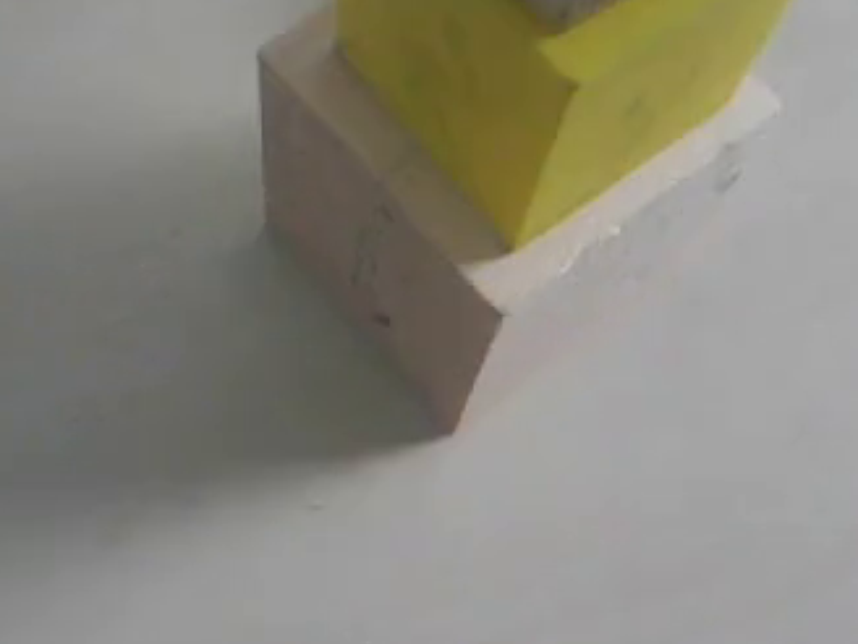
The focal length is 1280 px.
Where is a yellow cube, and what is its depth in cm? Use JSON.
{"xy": [537, 119], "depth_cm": 21.6}
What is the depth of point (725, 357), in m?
0.339
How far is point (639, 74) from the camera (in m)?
0.215
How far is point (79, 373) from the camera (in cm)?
32.4
